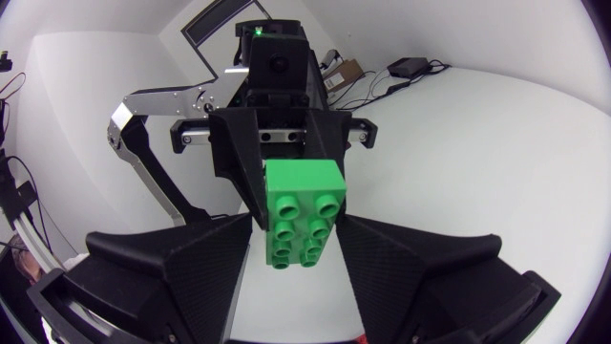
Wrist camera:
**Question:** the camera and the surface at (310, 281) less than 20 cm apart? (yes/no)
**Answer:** no

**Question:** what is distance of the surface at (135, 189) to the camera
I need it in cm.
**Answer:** 115.8 cm

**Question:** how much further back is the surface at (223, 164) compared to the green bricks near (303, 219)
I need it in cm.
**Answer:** 5.7 cm

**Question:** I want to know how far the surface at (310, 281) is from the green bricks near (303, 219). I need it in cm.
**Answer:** 29.4 cm

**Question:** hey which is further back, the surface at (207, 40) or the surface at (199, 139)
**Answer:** the surface at (207, 40)

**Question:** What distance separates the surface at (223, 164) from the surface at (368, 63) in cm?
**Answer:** 192.1 cm

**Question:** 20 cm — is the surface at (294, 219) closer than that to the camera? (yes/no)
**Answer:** yes

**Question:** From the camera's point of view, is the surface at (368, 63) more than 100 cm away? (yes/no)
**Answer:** yes

